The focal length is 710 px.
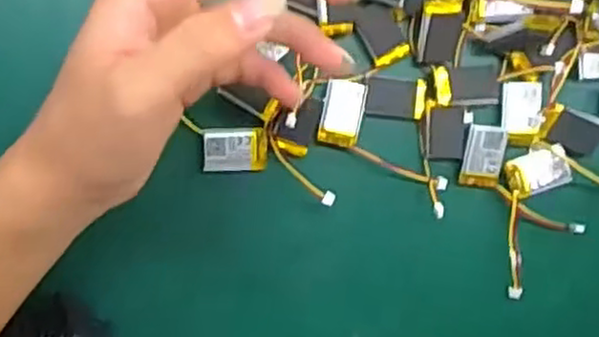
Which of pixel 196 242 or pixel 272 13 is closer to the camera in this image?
pixel 272 13

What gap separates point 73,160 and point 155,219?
10.9 centimetres

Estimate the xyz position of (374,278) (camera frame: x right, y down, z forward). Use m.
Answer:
(0.040, 0.059, 0.391)

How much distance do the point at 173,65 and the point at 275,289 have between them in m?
0.182

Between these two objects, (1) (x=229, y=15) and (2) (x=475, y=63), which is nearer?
(1) (x=229, y=15)

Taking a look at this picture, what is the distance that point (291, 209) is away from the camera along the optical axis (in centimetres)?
37.7

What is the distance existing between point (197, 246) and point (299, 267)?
5.6 cm

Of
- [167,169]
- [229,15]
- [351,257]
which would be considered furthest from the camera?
[351,257]

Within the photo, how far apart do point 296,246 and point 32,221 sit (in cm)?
15.6

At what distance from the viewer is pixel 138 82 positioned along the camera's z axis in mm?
233

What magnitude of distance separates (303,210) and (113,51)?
6.47 inches

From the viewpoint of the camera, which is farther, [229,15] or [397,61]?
[397,61]

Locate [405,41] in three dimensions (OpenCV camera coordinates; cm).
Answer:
(5.4, -6.5, 37.1)

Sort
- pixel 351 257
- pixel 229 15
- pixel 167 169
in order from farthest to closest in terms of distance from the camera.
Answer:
pixel 351 257
pixel 167 169
pixel 229 15

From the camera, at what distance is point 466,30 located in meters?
0.378

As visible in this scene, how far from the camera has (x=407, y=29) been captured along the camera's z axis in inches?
14.68

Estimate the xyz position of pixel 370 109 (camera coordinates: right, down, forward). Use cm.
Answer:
(3.6, -3.0, 36.7)

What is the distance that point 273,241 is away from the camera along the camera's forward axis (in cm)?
37.9

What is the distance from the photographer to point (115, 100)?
0.763ft

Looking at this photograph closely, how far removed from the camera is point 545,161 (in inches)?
15.04

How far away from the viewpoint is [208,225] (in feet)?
1.203

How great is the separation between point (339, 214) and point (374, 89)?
0.068 m

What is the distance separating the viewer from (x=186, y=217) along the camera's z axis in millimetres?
361
